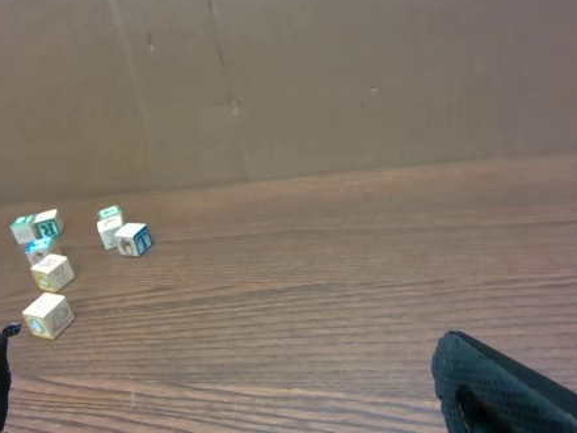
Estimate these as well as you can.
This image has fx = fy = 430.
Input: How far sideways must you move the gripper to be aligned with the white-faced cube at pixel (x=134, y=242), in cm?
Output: 11.8 centimetres left
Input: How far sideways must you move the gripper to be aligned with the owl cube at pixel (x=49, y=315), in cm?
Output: 17.4 centimetres left
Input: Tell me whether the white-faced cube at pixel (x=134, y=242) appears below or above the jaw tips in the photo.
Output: Above
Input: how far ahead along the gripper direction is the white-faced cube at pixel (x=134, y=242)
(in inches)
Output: 14.4 inches
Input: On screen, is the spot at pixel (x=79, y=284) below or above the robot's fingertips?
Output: Above
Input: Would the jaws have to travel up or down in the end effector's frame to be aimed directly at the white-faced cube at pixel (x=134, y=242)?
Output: Down
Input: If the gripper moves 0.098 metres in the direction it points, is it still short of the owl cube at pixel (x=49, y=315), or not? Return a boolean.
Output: True
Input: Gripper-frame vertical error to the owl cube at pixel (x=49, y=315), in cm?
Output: 19.9 centimetres down
